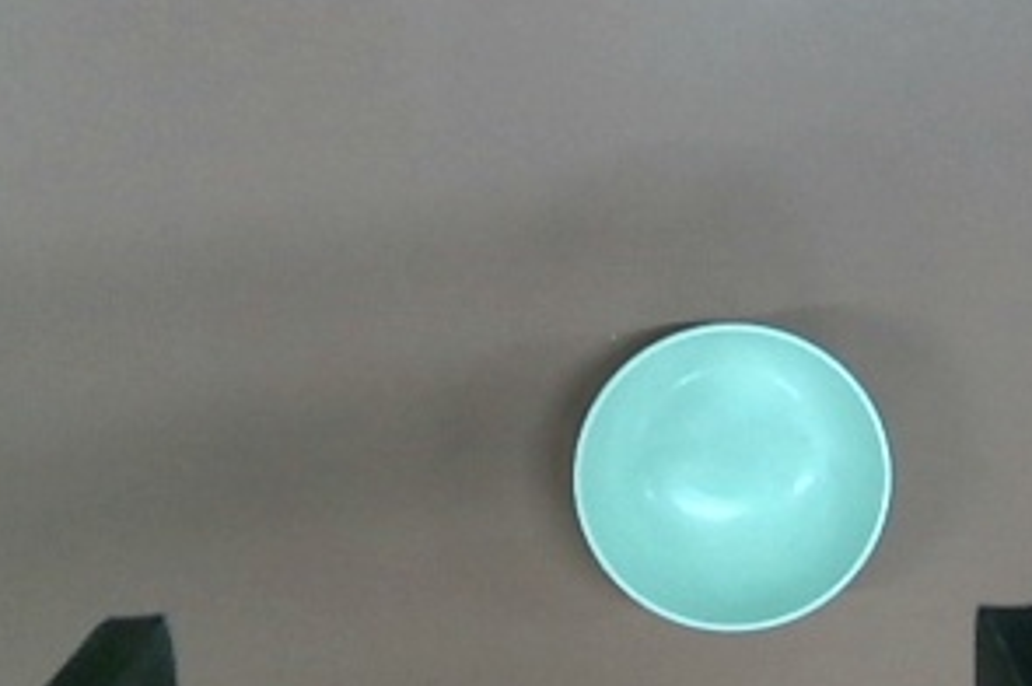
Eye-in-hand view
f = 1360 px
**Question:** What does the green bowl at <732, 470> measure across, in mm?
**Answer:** Approx. 139 millimeters

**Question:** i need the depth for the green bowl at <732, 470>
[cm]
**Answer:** Approx. 62.6 centimeters

